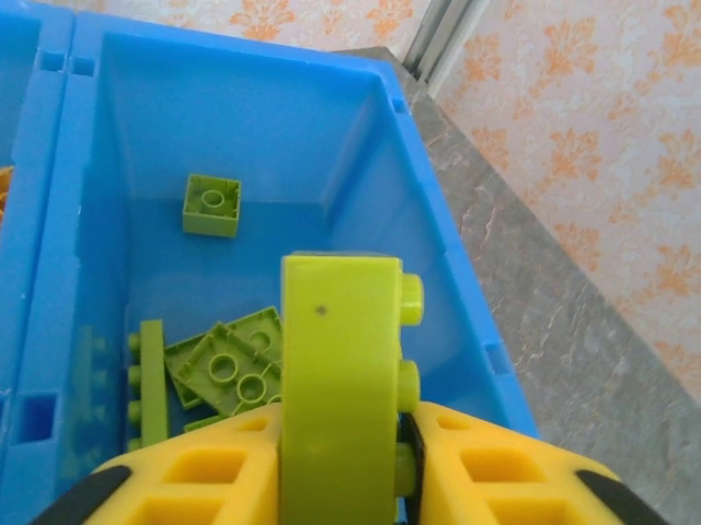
- If the picture loses rows of pixels from its top, does the small square green lego located at 213,197 outlast the long green lego located at 147,412?
A. no
B. yes
- A. no
- Would someone who claims the long green lego located at 147,412 lies left of the image centre be mistaken?
A. no
B. yes
- A. no
- Of the statements the long green lego located at 147,412 is nearer or the small square green lego located at 213,197 is nearer, regarding closeness to the lens, which one holds?
A. the small square green lego is nearer
B. the long green lego is nearer
- B. the long green lego is nearer
